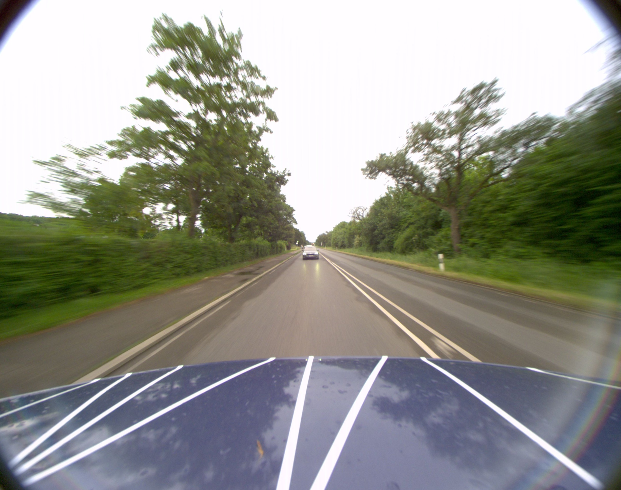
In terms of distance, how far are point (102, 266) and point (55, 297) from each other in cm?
122

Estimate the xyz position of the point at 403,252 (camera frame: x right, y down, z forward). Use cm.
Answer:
(953, 52, 2266)

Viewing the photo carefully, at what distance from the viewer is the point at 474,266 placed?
1121 centimetres

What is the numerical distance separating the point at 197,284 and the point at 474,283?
1105 cm

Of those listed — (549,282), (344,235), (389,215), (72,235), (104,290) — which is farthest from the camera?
(344,235)

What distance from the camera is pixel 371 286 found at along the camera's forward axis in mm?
8582

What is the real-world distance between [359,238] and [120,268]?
148 ft

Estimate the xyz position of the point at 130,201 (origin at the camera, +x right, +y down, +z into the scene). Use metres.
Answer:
(-6.90, -1.74, 8.31)

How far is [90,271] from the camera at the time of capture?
644cm

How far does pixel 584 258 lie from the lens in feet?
29.6

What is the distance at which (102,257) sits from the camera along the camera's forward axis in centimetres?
649

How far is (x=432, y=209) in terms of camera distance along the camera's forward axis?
71.0 feet

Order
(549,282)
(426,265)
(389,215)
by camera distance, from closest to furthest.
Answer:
(549,282) < (426,265) < (389,215)

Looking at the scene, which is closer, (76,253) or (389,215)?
(76,253)

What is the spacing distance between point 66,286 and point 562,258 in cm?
1748

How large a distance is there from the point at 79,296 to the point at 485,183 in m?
20.1

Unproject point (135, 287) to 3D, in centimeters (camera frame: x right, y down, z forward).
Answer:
(-614, 139, 760)

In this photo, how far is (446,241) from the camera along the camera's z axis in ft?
55.2

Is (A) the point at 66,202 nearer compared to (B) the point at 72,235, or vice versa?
(B) the point at 72,235

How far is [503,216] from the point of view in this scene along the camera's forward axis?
1211 centimetres

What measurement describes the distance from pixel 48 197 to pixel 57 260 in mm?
3498

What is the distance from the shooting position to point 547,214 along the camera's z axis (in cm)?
921
